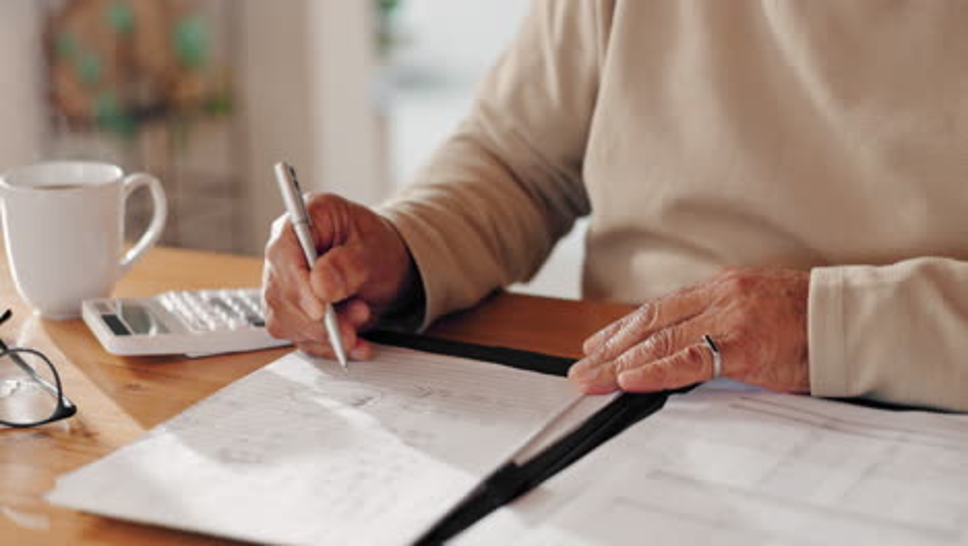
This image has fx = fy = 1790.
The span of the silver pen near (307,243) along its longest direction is 0.136 metres.
